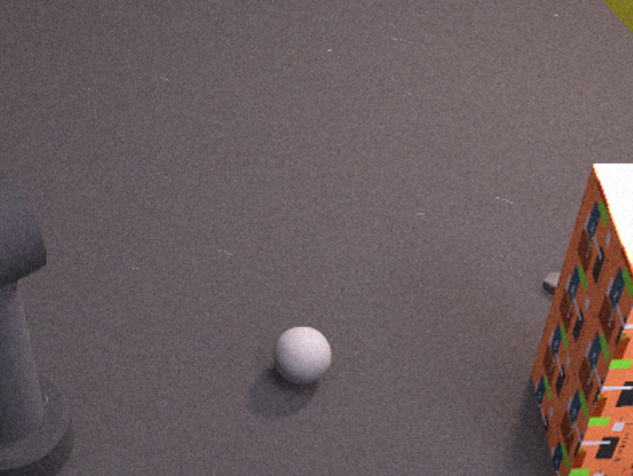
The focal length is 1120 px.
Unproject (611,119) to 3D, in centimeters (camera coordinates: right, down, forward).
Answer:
(25.8, -10.4, 100.6)

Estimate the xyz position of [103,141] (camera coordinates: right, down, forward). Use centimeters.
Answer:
(-18.4, -8.3, 95.4)

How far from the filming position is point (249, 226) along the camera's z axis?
34.94 inches

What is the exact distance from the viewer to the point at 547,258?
34.58 inches

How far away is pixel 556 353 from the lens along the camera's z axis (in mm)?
733

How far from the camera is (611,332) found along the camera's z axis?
2.070 feet

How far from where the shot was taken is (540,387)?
2.530 ft

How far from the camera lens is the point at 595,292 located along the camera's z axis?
2.157 ft

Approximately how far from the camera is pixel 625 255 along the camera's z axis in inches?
23.94

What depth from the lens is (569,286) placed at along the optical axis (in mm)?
705

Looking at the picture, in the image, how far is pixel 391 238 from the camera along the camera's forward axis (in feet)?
2.908
